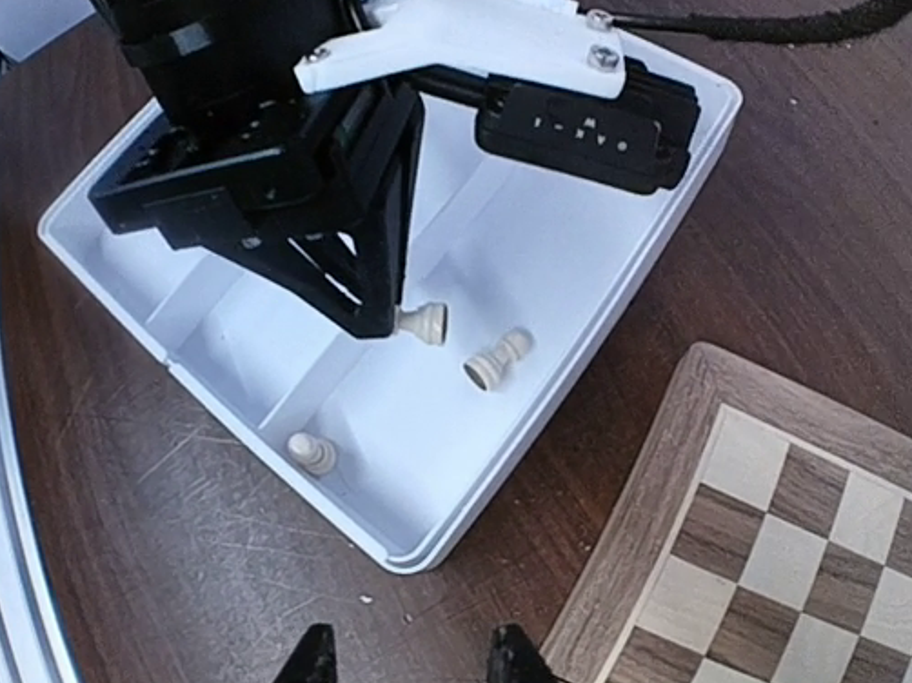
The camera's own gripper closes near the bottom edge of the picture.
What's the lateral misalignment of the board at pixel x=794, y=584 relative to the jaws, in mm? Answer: Right 146 mm
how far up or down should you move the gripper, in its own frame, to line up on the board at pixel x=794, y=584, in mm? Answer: Down 78 mm
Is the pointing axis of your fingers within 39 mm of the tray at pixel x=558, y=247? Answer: No
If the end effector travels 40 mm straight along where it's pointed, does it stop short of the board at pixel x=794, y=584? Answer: Yes
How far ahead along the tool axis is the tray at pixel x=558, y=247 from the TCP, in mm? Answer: 210 mm
